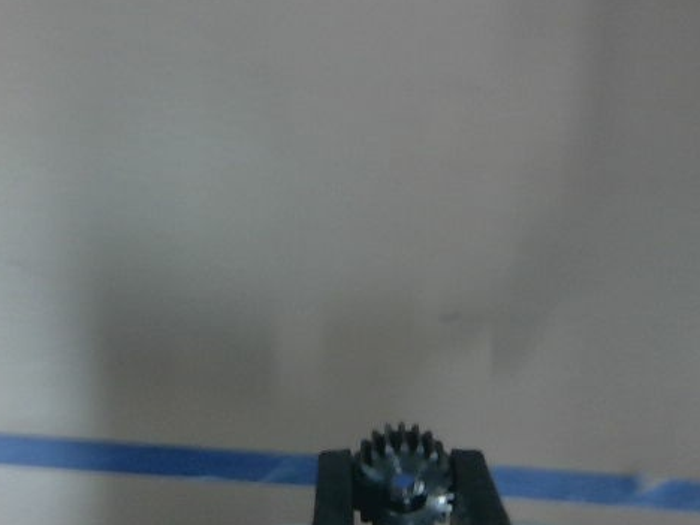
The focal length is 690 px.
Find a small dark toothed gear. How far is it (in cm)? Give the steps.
Location: (404, 474)
Edge pixels: (356, 480), (450, 480)
Size in the image = 450 - 356 = 94 px
True size ≈ 1.9 cm
Depth = focal length * true size / size in the image = 690 * 1.9 / 94 = 13.9 cm
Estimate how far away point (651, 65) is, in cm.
18.5
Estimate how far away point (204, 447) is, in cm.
20.4
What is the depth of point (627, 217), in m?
0.19
